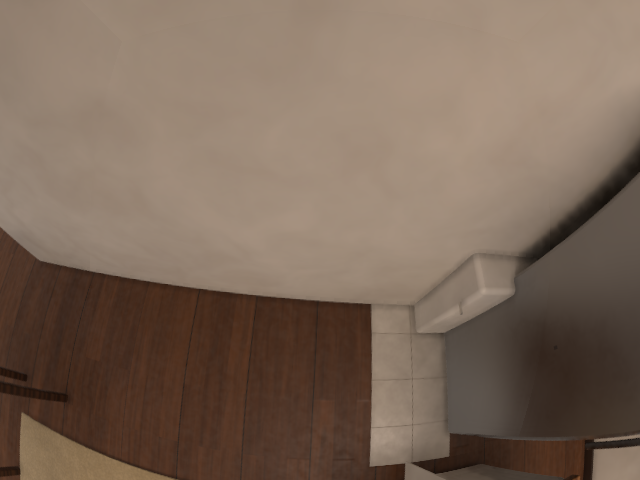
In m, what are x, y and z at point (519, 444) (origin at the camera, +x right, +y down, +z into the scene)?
(1.434, 1.470, 1.395)

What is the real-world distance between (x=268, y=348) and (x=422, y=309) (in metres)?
0.980

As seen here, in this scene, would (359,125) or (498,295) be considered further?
(498,295)

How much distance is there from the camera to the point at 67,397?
49.11 inches

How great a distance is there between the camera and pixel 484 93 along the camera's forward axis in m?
0.559

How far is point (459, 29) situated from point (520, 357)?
127.3 centimetres

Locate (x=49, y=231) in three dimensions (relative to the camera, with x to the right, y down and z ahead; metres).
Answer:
(-1.634, -0.051, 1.237)

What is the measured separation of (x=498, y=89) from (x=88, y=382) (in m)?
2.483

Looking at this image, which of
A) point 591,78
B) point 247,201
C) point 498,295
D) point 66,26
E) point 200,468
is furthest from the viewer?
point 200,468

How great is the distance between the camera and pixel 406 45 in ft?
1.610

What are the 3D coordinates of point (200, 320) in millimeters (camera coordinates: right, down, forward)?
(-752, 507, 1695)

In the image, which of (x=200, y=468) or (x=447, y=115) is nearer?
(x=447, y=115)

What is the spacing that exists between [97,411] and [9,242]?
6.500ft

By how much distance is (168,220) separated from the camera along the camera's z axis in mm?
1101

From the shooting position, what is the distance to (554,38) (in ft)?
1.265

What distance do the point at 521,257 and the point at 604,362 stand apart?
0.740 meters

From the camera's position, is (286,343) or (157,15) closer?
(157,15)

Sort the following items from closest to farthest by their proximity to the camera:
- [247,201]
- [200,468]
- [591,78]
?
[591,78] → [247,201] → [200,468]

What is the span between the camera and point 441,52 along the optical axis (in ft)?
1.613

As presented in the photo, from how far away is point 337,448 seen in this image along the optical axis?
1.393 meters

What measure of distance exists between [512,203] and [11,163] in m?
2.056

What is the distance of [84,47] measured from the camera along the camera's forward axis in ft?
1.430

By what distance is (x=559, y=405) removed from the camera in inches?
28.29
